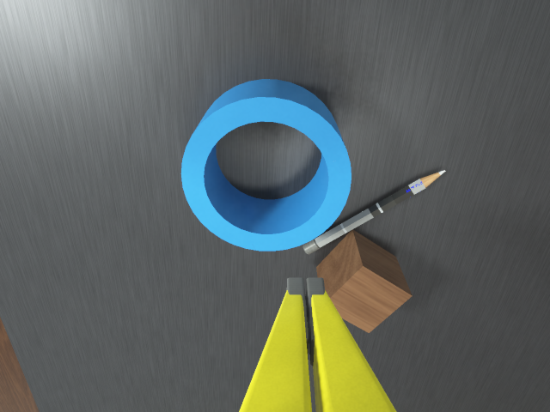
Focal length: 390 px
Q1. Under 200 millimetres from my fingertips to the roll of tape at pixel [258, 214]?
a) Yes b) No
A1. a)

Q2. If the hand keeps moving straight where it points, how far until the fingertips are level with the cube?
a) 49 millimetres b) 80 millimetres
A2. b)

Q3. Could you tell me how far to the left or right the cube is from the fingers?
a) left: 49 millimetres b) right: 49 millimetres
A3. b)

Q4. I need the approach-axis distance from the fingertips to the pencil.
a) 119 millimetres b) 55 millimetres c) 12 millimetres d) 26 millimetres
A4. a)

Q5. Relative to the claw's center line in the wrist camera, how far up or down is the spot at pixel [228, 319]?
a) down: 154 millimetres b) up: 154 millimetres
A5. a)

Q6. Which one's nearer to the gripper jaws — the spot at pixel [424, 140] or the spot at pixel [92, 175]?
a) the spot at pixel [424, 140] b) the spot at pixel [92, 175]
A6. a)

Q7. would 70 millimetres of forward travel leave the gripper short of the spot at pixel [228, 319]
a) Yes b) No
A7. a)

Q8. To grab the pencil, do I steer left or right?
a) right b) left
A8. a)

